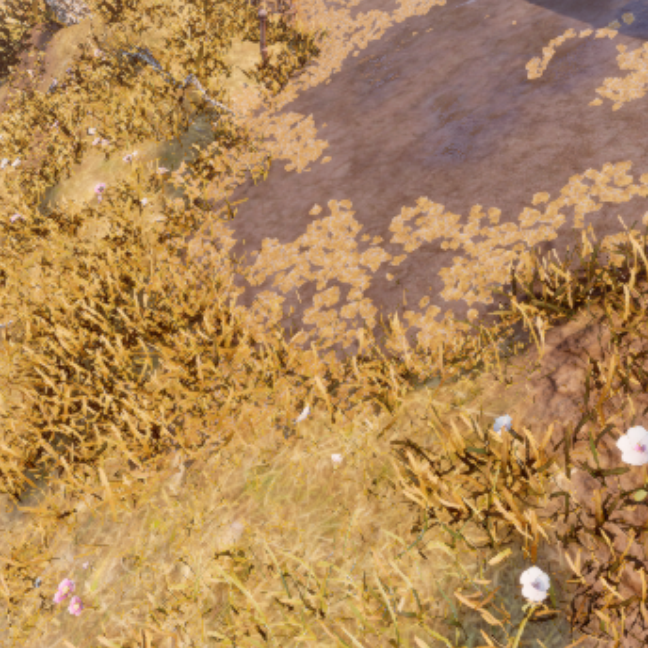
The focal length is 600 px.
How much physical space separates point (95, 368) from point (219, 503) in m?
2.82

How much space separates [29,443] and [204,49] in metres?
7.39

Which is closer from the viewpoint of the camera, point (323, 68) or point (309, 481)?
point (309, 481)

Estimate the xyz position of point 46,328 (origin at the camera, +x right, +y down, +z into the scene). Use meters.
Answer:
(-3.28, -0.02, 7.78)

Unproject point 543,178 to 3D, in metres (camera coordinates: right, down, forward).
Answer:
(2.39, -1.59, 6.16)

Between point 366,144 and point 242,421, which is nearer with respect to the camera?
point 242,421

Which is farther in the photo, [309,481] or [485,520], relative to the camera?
[309,481]

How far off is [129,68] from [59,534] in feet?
31.6

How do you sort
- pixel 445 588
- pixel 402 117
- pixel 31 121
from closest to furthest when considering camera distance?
pixel 445 588
pixel 402 117
pixel 31 121

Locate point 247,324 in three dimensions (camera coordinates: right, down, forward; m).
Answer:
(-0.81, -0.04, 6.94)

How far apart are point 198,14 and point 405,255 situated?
880 centimetres

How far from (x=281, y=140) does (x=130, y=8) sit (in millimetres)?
6061

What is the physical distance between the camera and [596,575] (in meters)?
3.02

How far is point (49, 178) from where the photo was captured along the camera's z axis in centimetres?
1058

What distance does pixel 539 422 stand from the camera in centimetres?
402

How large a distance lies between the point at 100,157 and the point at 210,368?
5765mm

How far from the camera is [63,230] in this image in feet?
31.6

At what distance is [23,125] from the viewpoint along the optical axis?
12353 mm

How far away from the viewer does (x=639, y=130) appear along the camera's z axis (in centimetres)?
590

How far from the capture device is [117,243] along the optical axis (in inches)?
344

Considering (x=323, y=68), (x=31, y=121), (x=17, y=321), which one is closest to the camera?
(x=17, y=321)

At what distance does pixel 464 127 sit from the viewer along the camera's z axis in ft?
24.0

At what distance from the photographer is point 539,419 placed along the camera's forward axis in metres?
4.04
